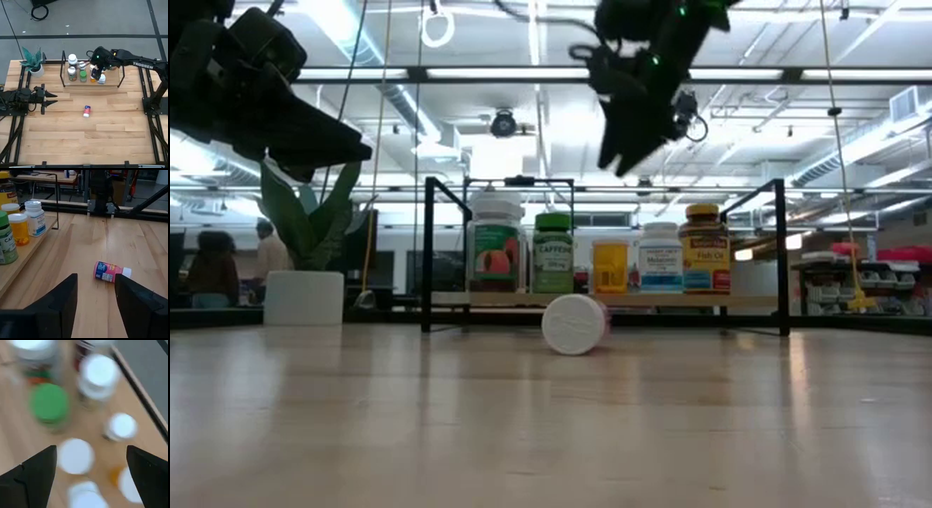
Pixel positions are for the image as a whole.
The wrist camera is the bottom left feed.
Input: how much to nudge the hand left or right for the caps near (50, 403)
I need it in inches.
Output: 1.7 in to the left.
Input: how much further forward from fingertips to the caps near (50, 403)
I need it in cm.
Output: It's 7.4 cm.
